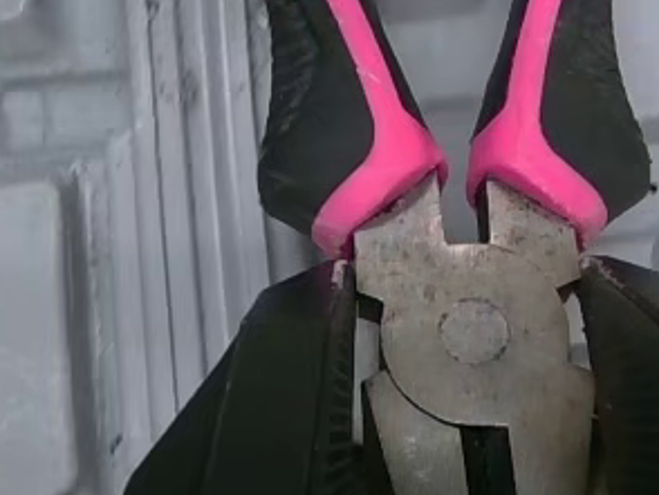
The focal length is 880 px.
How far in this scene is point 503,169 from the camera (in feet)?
0.32

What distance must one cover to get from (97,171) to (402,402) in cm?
7.5

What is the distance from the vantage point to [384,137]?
10.0 cm

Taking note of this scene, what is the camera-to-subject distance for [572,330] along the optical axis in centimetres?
9.8

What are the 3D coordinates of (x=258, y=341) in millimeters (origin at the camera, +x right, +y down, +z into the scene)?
(-6, 8, 78)

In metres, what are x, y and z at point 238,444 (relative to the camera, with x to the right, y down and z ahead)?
(-0.007, 0.015, 0.067)

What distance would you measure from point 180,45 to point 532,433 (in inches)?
3.15

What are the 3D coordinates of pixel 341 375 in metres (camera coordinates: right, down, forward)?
(0.001, 0.011, 0.080)

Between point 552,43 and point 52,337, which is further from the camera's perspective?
point 52,337

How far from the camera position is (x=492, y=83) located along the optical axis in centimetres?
10.9

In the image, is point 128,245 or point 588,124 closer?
point 588,124

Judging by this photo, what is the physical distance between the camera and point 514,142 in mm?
99

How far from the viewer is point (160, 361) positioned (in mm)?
134

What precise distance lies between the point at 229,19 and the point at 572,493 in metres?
0.09

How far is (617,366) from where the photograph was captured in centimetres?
8.5

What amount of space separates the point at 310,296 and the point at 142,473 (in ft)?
0.08

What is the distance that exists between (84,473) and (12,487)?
1.0cm

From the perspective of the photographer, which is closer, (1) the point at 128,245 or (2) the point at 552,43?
(2) the point at 552,43

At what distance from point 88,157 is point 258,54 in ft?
0.12

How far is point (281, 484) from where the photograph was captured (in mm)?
64

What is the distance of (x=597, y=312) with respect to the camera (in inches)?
3.58
